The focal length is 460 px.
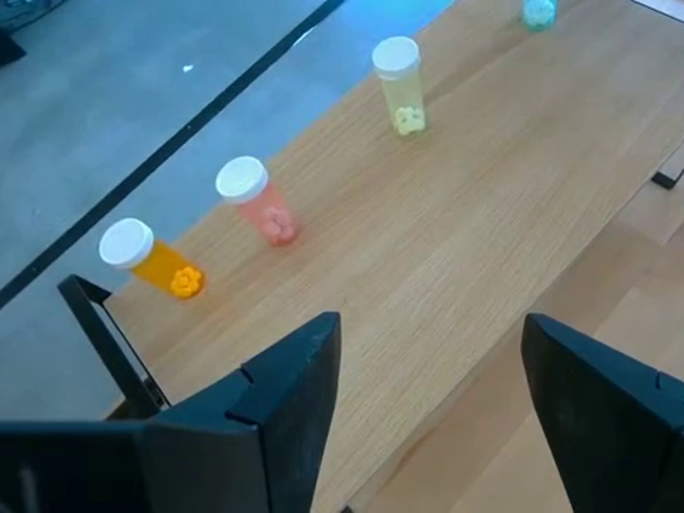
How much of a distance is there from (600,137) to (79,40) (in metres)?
2.499

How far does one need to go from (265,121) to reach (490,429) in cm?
149.9

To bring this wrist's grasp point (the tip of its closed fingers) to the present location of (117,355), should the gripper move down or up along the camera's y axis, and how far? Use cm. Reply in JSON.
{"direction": "down", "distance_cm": 3.2}

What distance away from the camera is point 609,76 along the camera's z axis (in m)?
0.287

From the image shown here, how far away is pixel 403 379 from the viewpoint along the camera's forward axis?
0.794ft

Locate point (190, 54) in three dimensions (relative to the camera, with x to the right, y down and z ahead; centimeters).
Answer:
(-60.8, -81.6, 193.6)

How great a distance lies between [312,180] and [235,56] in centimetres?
175.7

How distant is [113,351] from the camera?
25.6cm

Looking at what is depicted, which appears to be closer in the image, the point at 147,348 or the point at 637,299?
the point at 147,348

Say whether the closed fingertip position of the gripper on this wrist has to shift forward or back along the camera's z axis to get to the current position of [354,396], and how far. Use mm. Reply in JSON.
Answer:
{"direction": "forward", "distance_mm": 138}

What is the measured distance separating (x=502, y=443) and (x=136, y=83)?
6.724ft

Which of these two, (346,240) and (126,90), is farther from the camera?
(126,90)

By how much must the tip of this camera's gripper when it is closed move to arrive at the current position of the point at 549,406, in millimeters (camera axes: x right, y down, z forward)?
(20, 10, -20)

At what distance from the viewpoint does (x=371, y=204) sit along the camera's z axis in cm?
29.2

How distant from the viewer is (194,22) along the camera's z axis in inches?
79.55

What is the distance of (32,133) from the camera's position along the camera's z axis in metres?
1.996

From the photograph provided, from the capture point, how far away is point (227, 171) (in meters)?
0.251

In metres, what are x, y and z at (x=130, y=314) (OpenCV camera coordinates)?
(-0.132, 0.036, 0.303)

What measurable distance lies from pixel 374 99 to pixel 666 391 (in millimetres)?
294

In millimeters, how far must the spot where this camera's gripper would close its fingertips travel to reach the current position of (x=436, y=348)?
143

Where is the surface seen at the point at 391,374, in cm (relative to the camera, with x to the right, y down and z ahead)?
(2.7, 6.3, 24.5)

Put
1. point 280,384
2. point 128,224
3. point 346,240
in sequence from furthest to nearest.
1. point 346,240
2. point 128,224
3. point 280,384

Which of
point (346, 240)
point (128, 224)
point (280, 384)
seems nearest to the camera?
point (280, 384)

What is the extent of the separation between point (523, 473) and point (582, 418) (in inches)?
12.11

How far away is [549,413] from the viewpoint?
88mm

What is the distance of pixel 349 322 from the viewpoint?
26.4 cm

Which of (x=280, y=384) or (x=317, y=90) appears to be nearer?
(x=280, y=384)
